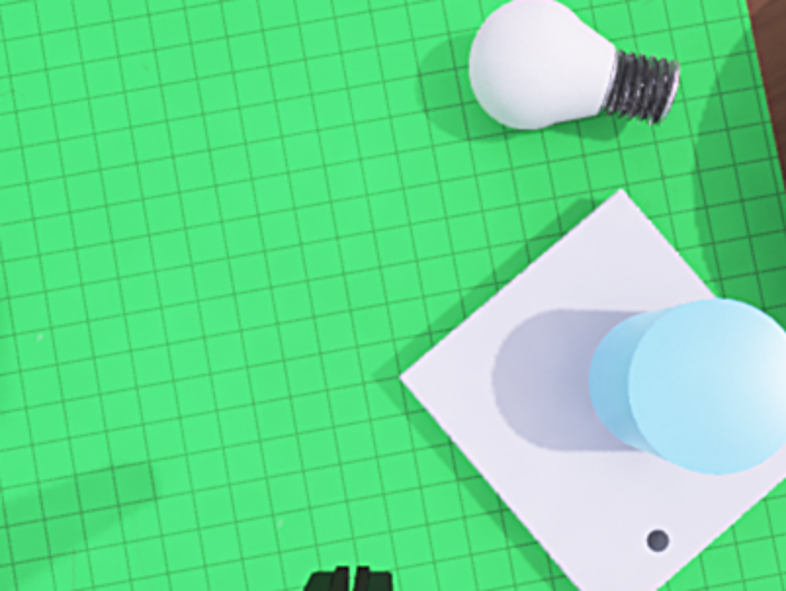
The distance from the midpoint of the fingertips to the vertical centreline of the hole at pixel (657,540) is 6.9 cm.
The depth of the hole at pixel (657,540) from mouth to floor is 0.8 cm.
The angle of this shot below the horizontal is 83°.
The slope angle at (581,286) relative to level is 0°.
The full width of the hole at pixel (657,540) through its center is 0.6 cm.
